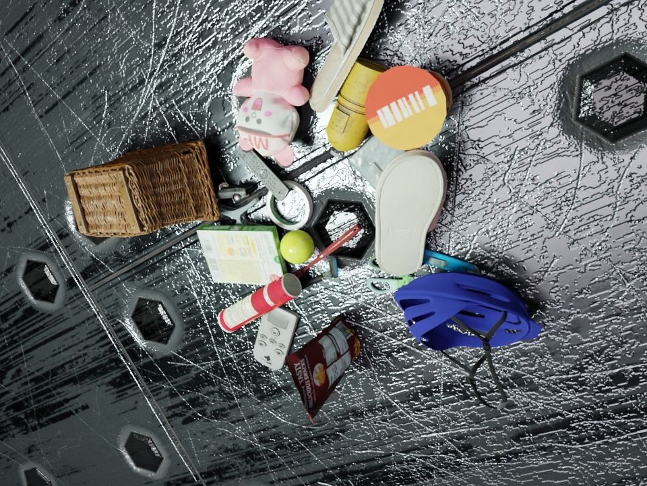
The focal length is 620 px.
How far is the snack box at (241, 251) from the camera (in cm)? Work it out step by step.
Endpoints: (203, 255), (280, 255)
True size ≈ 15.6 cm
Size in the image = 280 − 203 = 77 px
Distance from the camera = focal length × true size ÷ size in the image = 620 × 15.6 ÷ 77 = 125.6 cm
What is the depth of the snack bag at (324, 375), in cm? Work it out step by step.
Endpoints: (298, 391), (360, 342)
True size ≈ 14.9 cm
Size in the image = √((360 − 298)² + (391 − 342)²) = 79 px
Distance from the camera = focal length × true size ÷ size in the image = 620 × 14.9 ÷ 79 = 116.9 cm
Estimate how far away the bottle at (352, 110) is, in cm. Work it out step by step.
Endpoints: (372, 61), (340, 151)
True size ≈ 16.2 cm
Size in the image = √((372 − 340)² + (151 − 61)²) = 96 px
Distance from the camera = focal length × true size ÷ size in the image = 620 × 16.2 ÷ 96 = 104.6 cm
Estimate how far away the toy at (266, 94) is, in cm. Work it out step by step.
Endpoints: (289, 45), (261, 155)
True size ≈ 20.3 cm
Size in the image = √((289 − 261)² + (155 − 45)²) = 114 px
Distance from the camera = focal length × true size ÷ size in the image = 620 × 20.3 ÷ 114 = 110.4 cm
